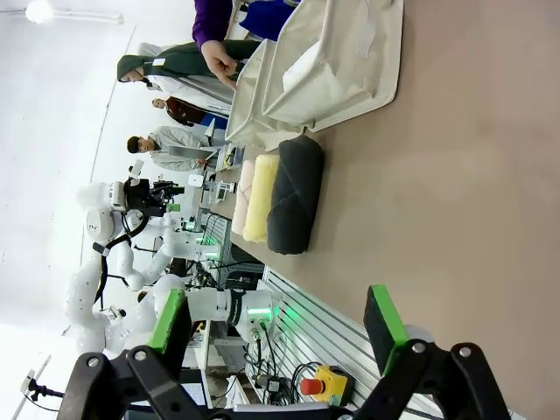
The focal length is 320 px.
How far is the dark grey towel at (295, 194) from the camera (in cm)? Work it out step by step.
Actual size ≈ 21.9 cm
Endpoints: (285, 254), (305, 136)
Apparent size = sqrt((305 - 285)^2 + (254 - 136)^2) = 120 px
Depth = focal length * actual size / apparent size = 320 * 21.9 / 120 = 58.4 cm
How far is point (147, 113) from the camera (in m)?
4.916
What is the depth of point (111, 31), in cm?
443.5
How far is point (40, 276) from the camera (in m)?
4.068
